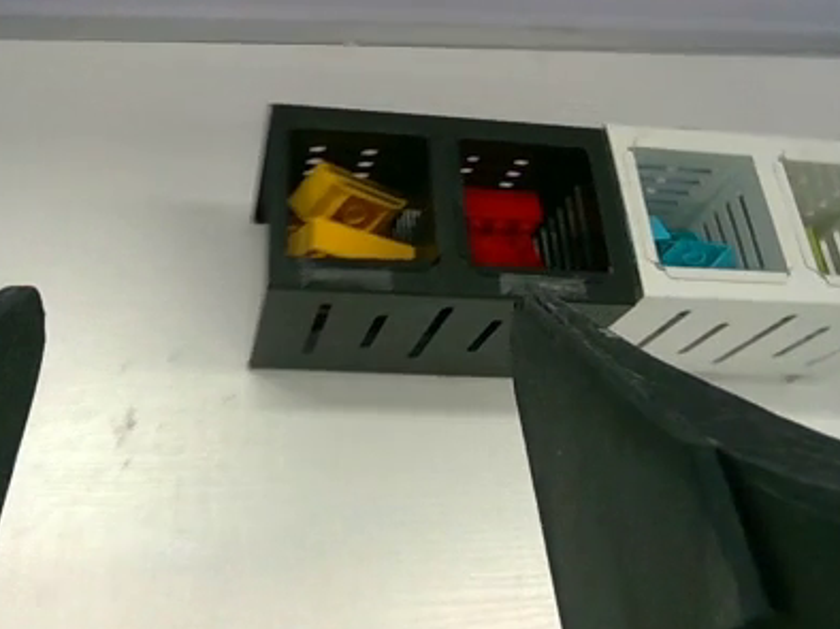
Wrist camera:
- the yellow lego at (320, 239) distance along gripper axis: 18.5 centimetres
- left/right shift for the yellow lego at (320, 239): Right 1.5 centimetres
